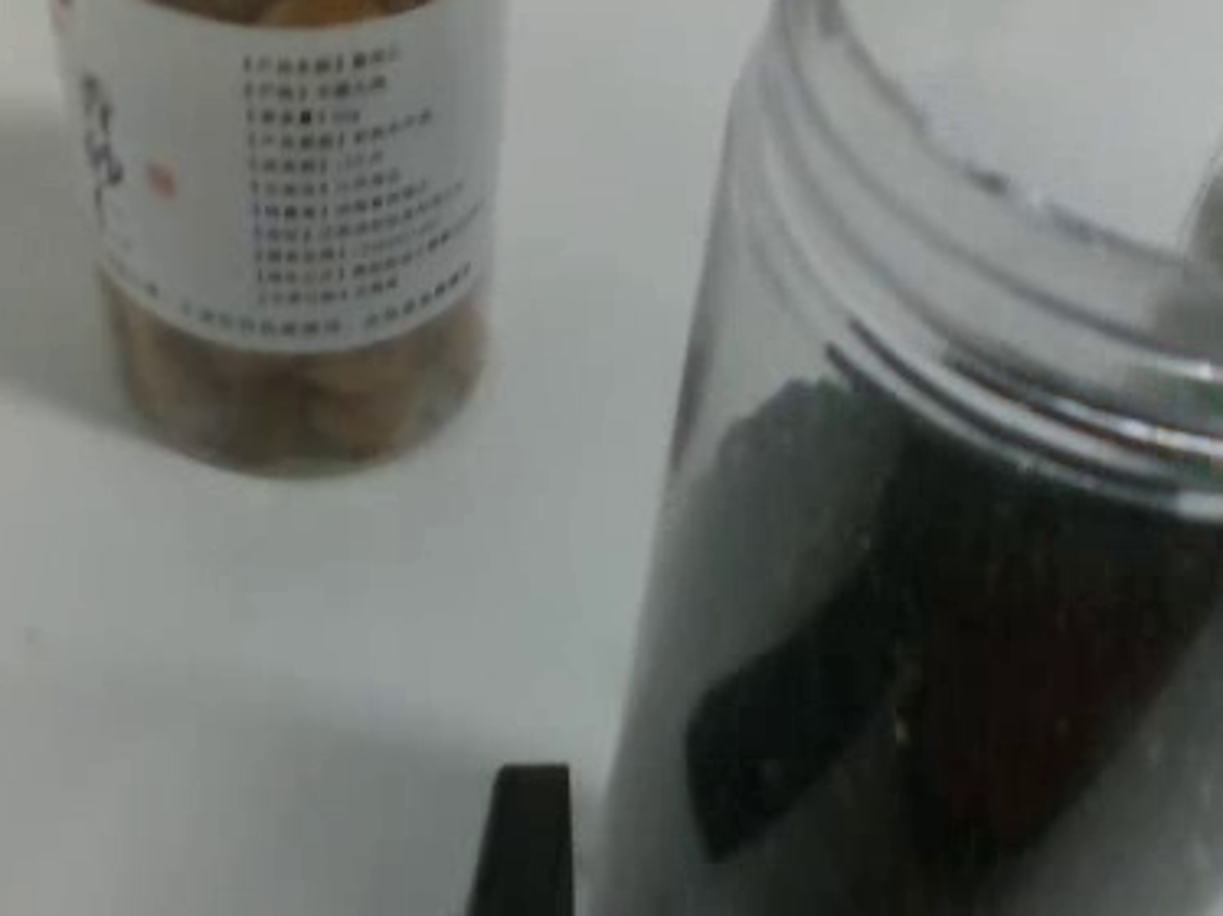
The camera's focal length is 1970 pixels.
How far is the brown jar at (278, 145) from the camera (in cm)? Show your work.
Physical size ≈ 5.9 cm
Opposite edges: (80, 145), (498, 145)
Apparent size = 498 - 80 = 418 px
Distance from the camera = focal length * physical size / apparent size = 1970 * 5.9 / 418 = 27.8 cm
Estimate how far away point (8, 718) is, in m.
0.292
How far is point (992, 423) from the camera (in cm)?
13.4
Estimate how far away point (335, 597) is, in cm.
31.2
